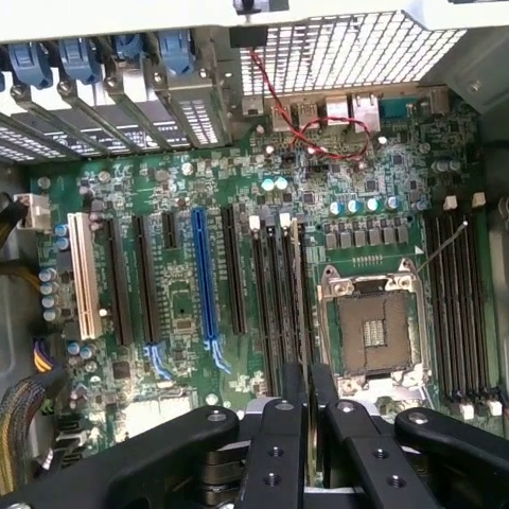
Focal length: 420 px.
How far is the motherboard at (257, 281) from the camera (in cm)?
30.2
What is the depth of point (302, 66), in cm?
22.3
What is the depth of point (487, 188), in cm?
30.4
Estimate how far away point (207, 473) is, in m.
0.097
